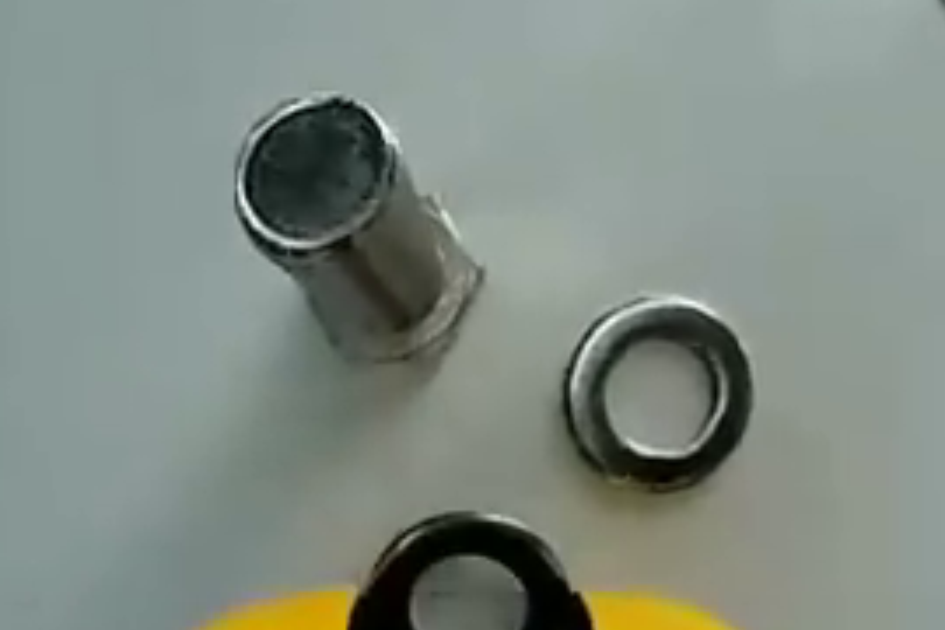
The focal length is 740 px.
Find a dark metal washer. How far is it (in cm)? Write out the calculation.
Pixel: (677, 323)
Edges: (658, 299), (658, 488)
Size in the image = 488 - 299 = 189 px
Real size ≈ 3.4 cm
Distance from the camera = focal length × real size / size in the image = 740 × 3.4 / 189 = 13.3 cm
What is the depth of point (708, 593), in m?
0.122
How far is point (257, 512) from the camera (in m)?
0.130
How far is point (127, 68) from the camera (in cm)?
15.1
